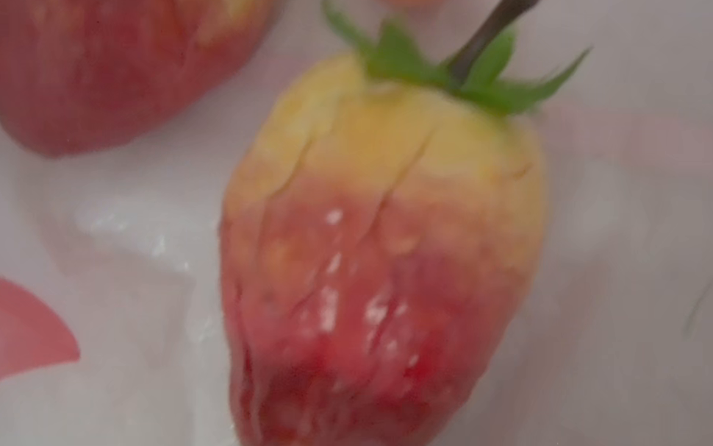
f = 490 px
**Are the camera and the red-and-yellow strawberry at (381,275) separated by more than 50 millimetres?**
yes

**Okay, pixel (309,252) versus pixel (628,301): which one's closer to the camera?**
pixel (309,252)

**Estimate the distance from the camera to pixel (167,8). (Unit: mm) Digits only.**
96

**Of pixel (438,187) and pixel (95,199), which is a longer way from the camera?**
pixel (95,199)

